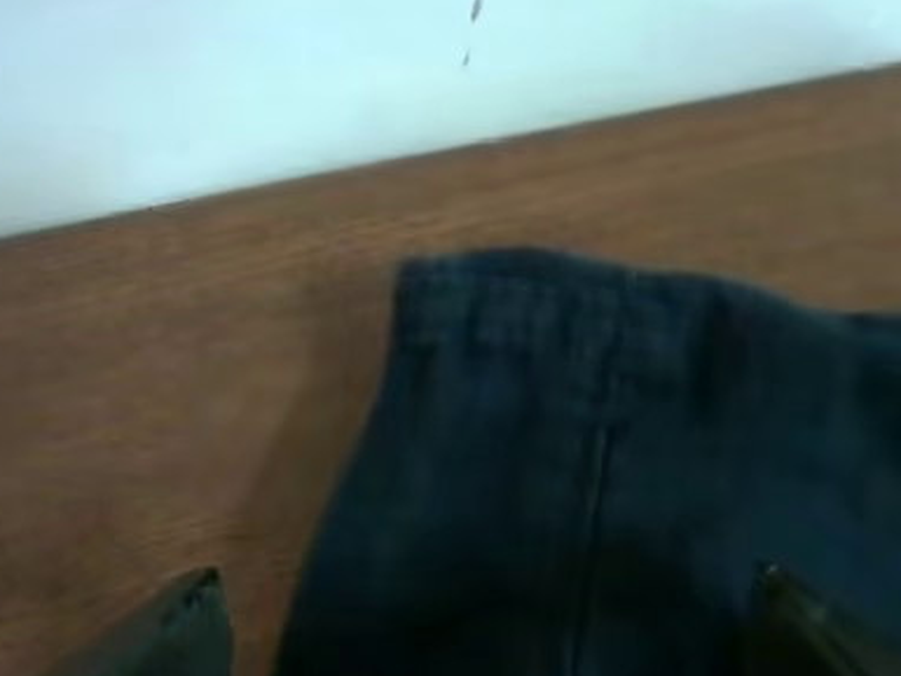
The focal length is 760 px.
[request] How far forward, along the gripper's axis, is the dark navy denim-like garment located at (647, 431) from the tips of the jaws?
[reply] 0.035 metres
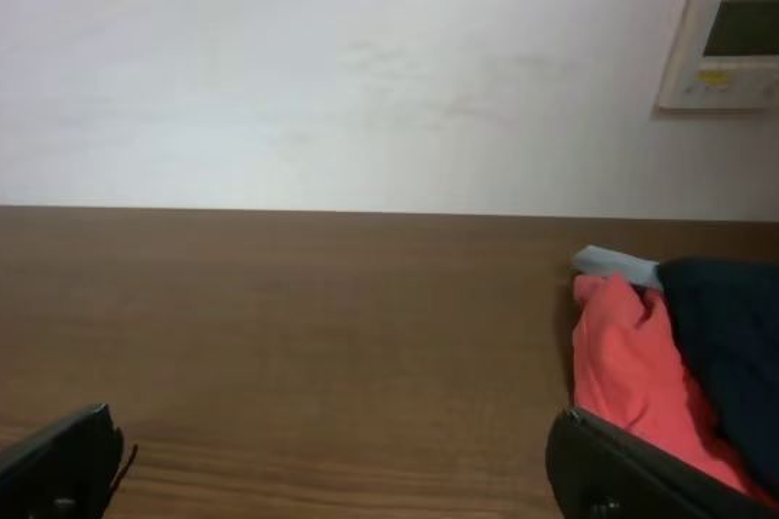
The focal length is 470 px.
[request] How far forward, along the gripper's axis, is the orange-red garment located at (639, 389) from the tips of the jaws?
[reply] 0.170 metres
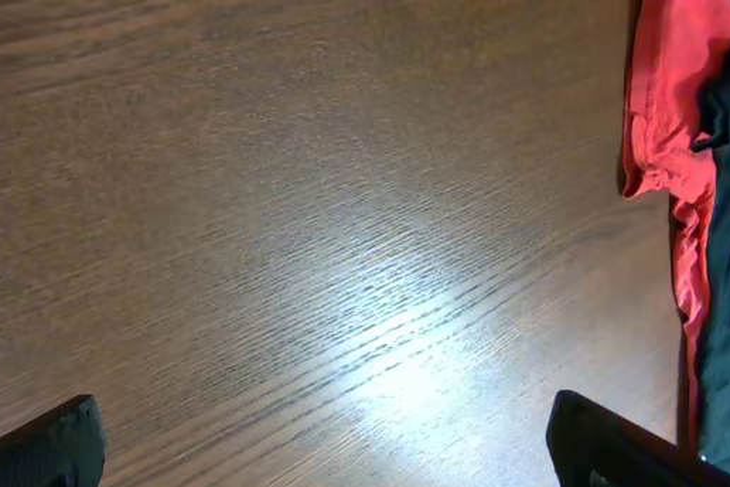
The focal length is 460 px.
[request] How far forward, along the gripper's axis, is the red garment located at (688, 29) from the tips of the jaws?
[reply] 0.220 metres
